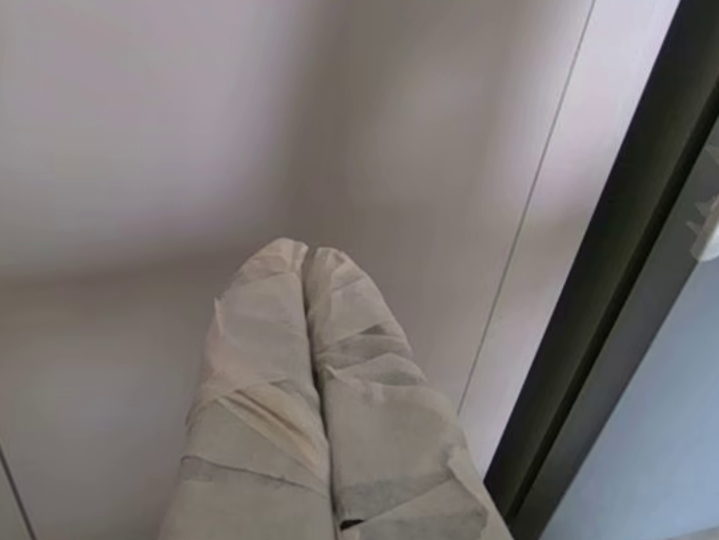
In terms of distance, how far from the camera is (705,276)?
28.72 inches

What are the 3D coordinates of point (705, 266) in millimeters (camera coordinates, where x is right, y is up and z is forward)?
(261, 2, 720)

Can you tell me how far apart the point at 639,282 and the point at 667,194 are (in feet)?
0.276

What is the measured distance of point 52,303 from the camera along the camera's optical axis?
622mm

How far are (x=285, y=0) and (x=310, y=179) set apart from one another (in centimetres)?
14.2

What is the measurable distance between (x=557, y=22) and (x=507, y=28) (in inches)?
1.34

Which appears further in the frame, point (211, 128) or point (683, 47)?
point (683, 47)

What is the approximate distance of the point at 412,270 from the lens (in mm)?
737

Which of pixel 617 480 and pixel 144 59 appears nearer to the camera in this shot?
pixel 144 59

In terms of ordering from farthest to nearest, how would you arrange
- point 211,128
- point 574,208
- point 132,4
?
1. point 574,208
2. point 211,128
3. point 132,4

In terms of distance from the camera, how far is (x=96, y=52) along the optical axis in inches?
19.33

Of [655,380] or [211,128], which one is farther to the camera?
[655,380]

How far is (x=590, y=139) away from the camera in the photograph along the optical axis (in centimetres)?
69.8

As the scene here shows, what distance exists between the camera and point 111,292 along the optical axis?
63.6cm

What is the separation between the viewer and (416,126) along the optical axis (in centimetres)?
62.2

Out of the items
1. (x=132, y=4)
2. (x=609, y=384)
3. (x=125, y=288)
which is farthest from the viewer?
(x=609, y=384)

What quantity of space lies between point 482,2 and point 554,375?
0.485 m

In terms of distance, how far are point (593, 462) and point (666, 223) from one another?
302 millimetres

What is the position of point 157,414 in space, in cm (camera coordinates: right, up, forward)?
(-18.2, -12.9, 76.6)

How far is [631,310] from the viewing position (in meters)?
0.798

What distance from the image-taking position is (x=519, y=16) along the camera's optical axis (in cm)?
58.6

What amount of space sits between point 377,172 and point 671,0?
220 millimetres

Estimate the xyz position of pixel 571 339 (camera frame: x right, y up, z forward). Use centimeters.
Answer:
(20.6, -7.0, 90.7)
